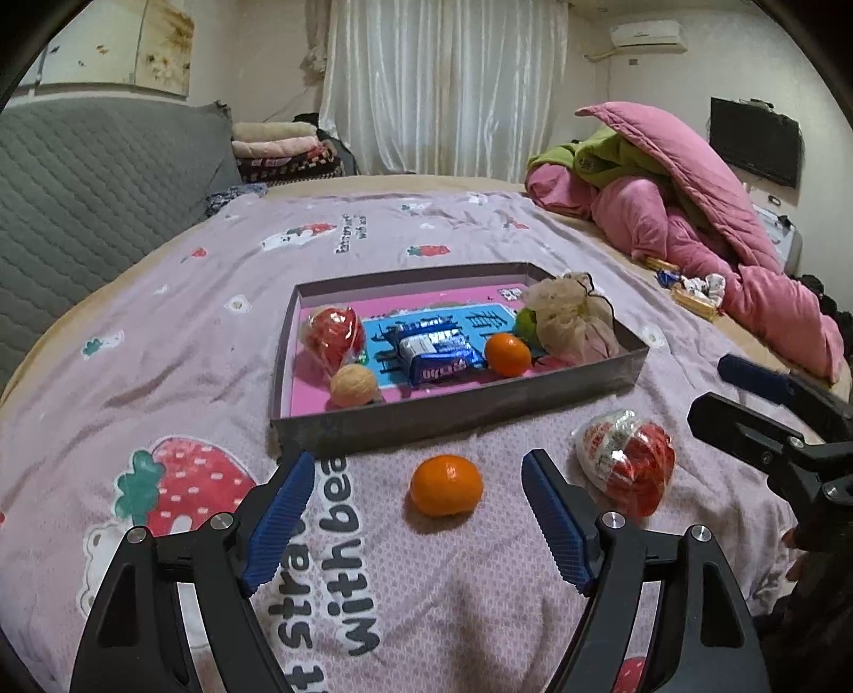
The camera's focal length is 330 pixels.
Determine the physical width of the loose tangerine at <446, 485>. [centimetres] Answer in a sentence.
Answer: My estimate is 4.0 cm.
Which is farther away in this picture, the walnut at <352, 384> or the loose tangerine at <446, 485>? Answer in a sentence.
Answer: My answer is the walnut.
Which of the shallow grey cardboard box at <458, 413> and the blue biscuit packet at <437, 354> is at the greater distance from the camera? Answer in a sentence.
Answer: It's the blue biscuit packet.
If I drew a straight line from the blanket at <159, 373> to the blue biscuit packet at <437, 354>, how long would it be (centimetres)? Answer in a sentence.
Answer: I get 26.9 cm.
